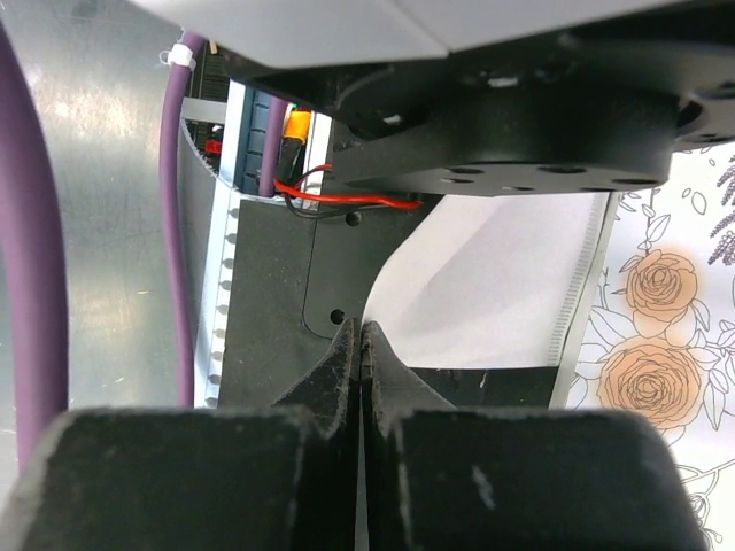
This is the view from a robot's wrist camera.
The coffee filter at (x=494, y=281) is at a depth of 177 mm.
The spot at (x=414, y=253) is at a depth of 177 mm.
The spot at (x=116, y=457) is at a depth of 32 mm.
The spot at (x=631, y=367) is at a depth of 181 mm.
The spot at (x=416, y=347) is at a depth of 182 mm.
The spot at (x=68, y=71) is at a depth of 193 mm.
